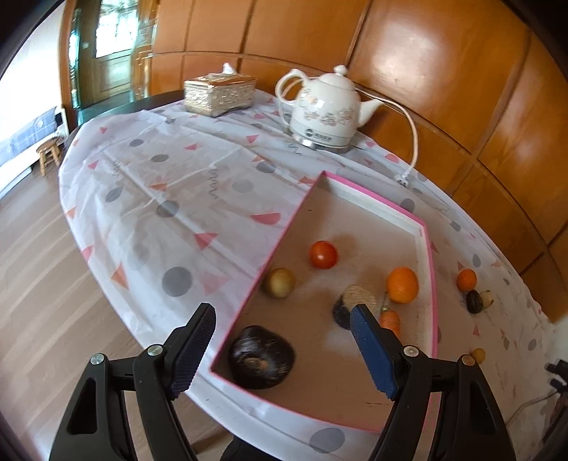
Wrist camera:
Along the camera's viewing axis, point (294, 236) is 24.9cm out.
In this image, the depth of point (227, 402) is roughly 14.6cm.
As the crow flies, point (294, 236) to point (199, 85) is 46.3cm.
Of point (329, 384) and point (349, 350), the camera is closer to point (329, 384).
The distance from the camera to point (199, 85) minus the distance to point (263, 387) comes out to 26.5cm.
